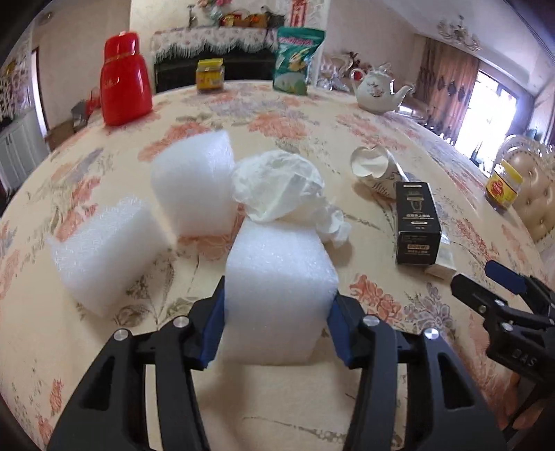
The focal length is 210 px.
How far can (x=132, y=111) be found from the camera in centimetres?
34.8

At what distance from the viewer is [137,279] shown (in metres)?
0.13

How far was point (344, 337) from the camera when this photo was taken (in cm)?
7.5

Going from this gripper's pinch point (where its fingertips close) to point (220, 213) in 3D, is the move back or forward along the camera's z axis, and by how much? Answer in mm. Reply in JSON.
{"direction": "forward", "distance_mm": 28}

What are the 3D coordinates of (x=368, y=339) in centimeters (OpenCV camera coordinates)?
(3.5, 4.3, 6.9)

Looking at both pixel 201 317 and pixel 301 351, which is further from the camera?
pixel 301 351

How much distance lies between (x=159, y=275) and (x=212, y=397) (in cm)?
9.3

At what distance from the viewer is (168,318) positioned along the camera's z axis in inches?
4.63

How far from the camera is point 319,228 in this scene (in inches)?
5.98

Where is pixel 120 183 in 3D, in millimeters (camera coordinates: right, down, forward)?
(-191, -55, 206)

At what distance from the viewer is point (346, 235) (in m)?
0.16

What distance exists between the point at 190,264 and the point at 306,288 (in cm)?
9.5

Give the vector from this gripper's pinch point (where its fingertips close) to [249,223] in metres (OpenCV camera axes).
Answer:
(-0.018, -0.038, 0.008)

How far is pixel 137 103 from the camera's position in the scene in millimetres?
345

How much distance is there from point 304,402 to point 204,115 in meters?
0.46

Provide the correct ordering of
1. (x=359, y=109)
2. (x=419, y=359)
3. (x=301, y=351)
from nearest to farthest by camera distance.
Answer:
(x=419, y=359) < (x=301, y=351) < (x=359, y=109)

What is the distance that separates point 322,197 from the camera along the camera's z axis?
0.15 meters

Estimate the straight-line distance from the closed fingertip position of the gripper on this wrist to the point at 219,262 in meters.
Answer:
0.05

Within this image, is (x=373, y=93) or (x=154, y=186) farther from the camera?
(x=373, y=93)

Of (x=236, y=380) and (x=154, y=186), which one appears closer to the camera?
(x=236, y=380)

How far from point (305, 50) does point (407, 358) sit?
2.307 ft

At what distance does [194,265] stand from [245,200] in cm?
6.1

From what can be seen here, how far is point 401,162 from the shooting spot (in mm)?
322

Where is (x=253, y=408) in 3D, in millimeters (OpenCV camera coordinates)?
(-13, 100, 87)

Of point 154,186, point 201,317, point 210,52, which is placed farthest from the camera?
point 210,52

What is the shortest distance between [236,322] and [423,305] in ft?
0.49

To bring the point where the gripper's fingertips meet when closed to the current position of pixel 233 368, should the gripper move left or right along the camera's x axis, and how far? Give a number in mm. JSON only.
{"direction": "left", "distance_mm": 25}
